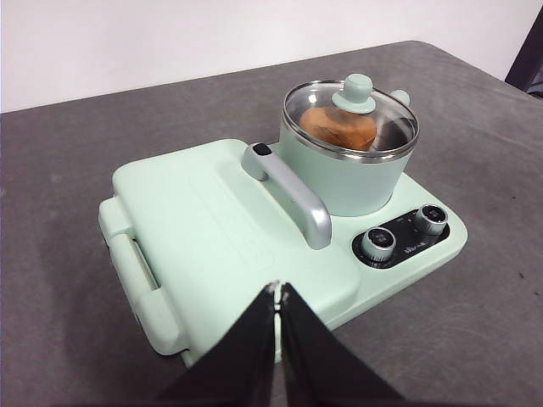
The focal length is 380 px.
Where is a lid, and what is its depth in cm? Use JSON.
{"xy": [345, 119], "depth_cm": 44.1}
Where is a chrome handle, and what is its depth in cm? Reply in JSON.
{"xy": [263, 164], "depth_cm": 39.2}
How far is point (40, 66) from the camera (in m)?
0.609
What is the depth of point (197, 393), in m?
0.069
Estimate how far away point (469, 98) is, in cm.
83.6
